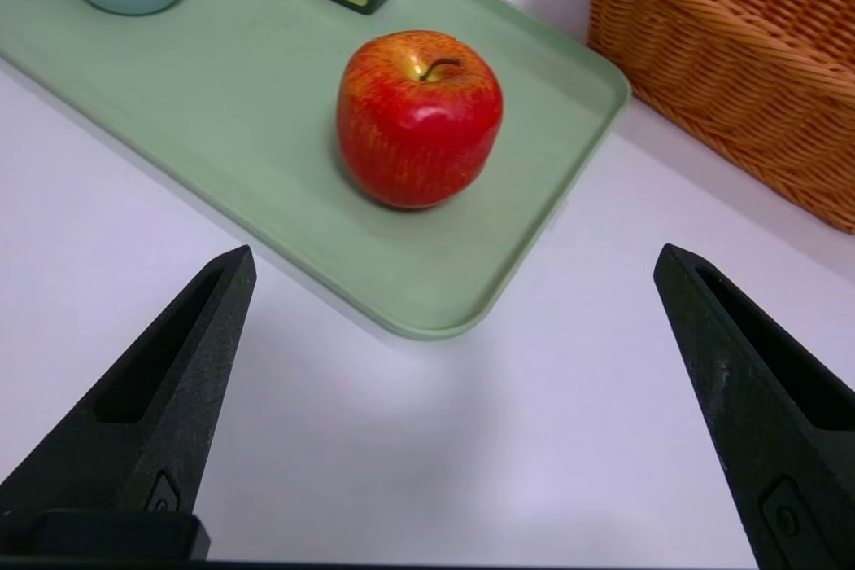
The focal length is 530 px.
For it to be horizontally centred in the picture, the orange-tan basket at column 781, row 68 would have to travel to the left.
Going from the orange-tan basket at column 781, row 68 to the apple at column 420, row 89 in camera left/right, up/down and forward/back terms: 19.6 cm left, 3.5 cm down and 6.2 cm back.
